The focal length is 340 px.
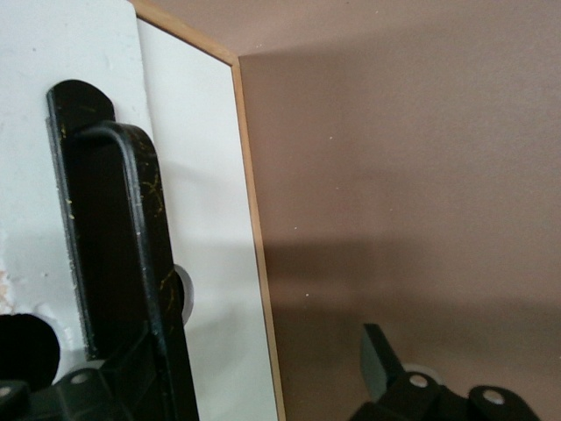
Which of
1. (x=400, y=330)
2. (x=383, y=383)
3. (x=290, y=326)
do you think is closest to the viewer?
(x=383, y=383)

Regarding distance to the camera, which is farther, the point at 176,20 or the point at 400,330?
the point at 400,330

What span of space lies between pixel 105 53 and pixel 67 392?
0.475 ft

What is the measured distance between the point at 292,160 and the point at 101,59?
0.152 meters

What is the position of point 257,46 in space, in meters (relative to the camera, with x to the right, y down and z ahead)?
(-0.022, -0.139, 0.280)

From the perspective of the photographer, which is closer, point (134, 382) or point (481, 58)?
point (134, 382)

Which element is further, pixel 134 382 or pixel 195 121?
pixel 195 121

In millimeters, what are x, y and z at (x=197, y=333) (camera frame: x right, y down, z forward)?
(-55, 76, 216)

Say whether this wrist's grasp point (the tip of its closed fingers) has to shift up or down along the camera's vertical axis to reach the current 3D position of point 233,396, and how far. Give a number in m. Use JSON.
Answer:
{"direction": "down", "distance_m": 0.066}

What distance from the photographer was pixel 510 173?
0.210m

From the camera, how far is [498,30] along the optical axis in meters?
0.207

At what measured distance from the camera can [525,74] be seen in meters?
0.203

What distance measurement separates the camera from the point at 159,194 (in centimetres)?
13.2

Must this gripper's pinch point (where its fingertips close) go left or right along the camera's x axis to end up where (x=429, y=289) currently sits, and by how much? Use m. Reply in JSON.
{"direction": "right", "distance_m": 0.113}

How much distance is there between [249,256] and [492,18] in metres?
0.230

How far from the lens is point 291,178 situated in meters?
0.277

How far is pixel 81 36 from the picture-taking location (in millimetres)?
153

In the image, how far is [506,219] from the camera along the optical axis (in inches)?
8.42

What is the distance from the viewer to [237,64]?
28.7 cm

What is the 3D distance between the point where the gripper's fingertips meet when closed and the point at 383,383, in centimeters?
6.7

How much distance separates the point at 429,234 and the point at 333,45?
0.155 metres

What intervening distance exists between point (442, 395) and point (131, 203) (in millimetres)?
123

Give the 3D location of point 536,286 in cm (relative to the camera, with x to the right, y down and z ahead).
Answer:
(15.8, 4.5, 21.0)

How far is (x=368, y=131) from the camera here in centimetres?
24.7

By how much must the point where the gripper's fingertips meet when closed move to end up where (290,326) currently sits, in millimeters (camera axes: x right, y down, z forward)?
(17, 33, 125)

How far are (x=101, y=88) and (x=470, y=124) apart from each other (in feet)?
0.704

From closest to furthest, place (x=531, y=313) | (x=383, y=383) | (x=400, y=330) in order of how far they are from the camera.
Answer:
(x=383, y=383)
(x=531, y=313)
(x=400, y=330)
